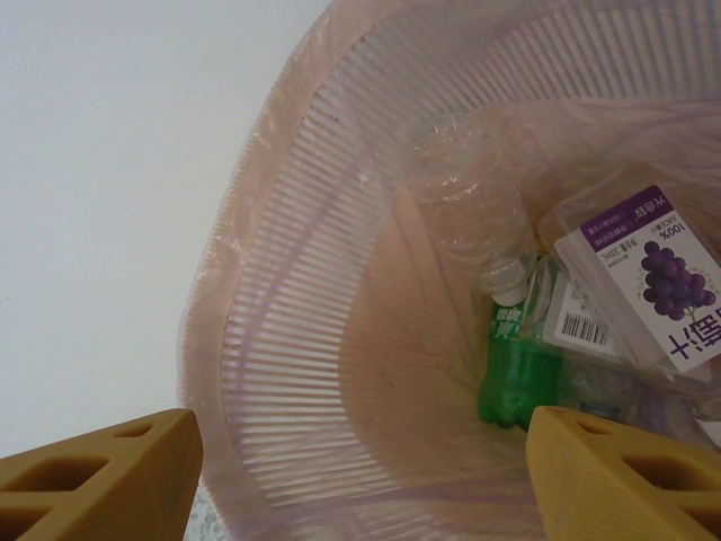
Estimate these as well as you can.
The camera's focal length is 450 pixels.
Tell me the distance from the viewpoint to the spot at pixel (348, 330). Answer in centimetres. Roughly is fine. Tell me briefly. The depth of the spot at pixel (348, 330) is 30 centimetres.
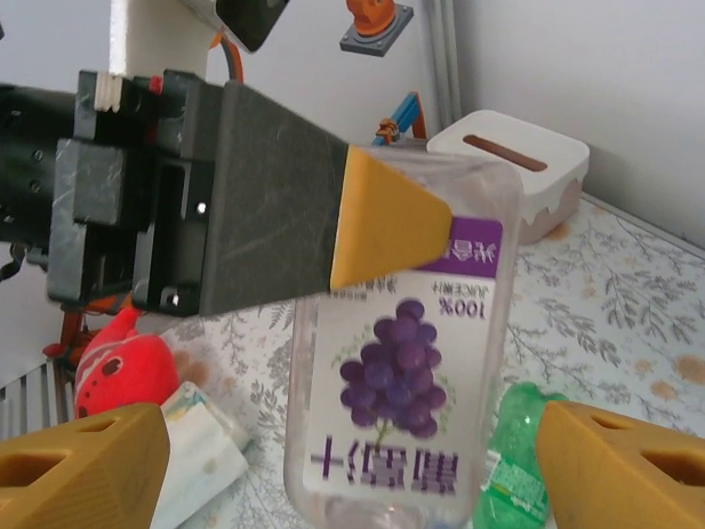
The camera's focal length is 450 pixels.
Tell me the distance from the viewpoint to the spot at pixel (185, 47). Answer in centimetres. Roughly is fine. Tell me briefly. The depth of the spot at pixel (185, 47) is 15 centimetres.
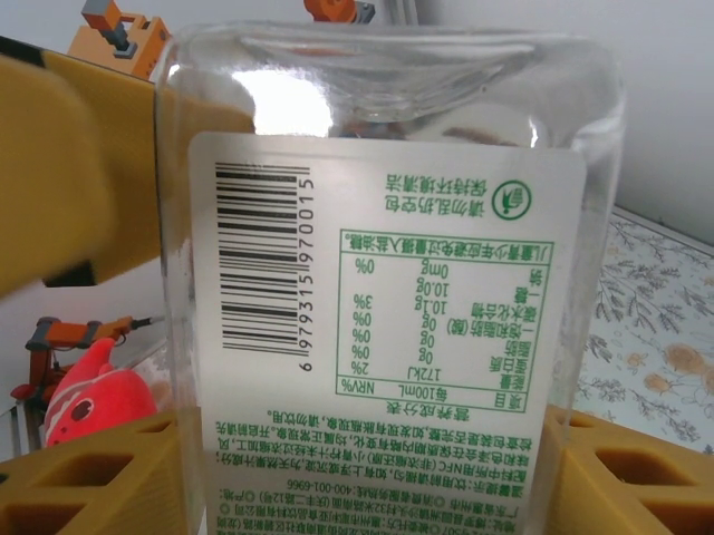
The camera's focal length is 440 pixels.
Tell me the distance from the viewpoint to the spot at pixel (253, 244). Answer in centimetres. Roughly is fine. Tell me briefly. The depth of the spot at pixel (253, 244) is 6 centimetres.
